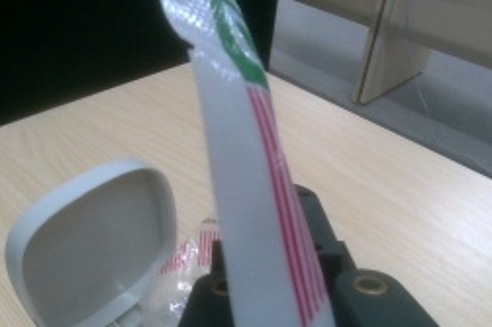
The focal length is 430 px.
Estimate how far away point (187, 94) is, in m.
0.574
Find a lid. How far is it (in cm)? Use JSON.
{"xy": [91, 245], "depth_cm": 17.4}
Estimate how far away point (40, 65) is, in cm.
73.6
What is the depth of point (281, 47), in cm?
248.7
